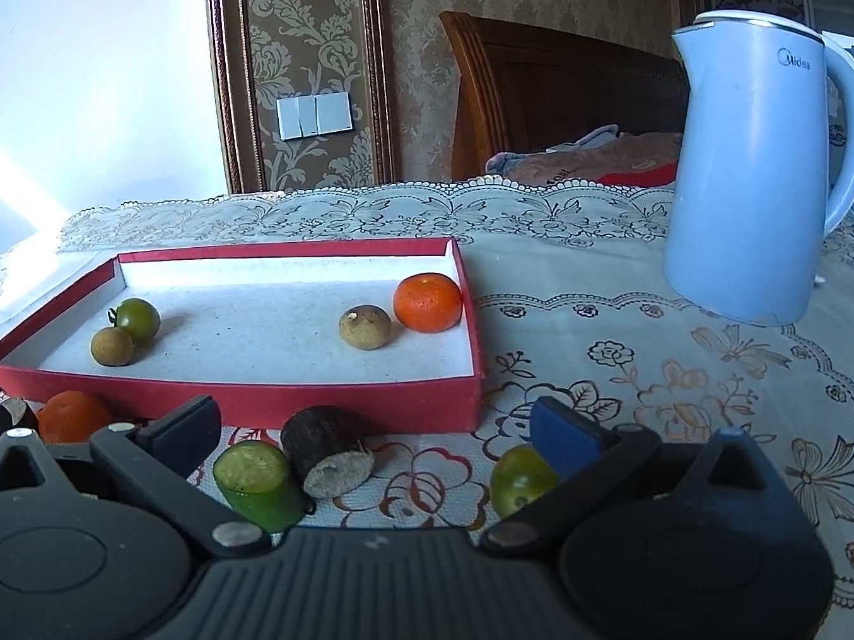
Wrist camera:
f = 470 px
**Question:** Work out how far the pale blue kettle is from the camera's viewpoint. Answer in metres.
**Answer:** 0.256 m

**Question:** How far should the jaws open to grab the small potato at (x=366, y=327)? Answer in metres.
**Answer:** 0.031 m

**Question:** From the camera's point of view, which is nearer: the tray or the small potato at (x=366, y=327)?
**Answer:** the small potato

